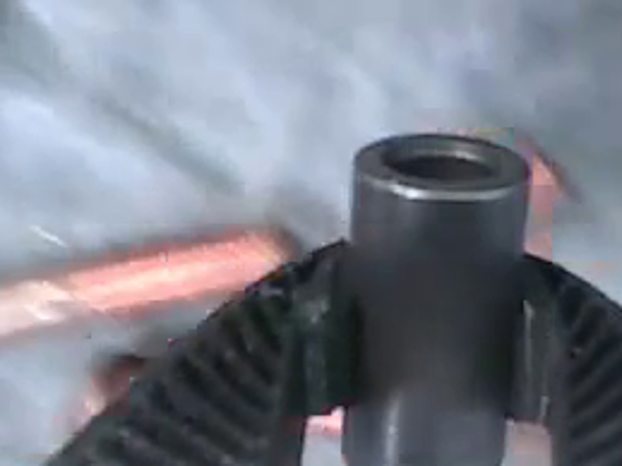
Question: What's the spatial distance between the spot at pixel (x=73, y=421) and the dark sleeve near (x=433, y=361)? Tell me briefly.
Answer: 3.0 inches

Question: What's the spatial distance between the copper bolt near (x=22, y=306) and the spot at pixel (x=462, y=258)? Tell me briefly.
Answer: 3.0 inches

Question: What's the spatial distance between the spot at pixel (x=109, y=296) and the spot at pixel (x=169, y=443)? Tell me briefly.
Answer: 2.3 inches

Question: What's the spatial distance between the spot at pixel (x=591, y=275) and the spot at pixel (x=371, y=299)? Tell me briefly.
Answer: 2.0 inches

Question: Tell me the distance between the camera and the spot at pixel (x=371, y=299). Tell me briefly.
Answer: 4.5 inches from the camera.

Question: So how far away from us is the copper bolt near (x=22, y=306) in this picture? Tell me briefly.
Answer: Maybe 6.3 inches.

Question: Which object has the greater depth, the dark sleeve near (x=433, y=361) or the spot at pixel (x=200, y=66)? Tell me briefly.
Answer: The spot at pixel (x=200, y=66) lies farther out.

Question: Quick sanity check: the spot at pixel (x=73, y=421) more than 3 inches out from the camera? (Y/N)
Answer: Y

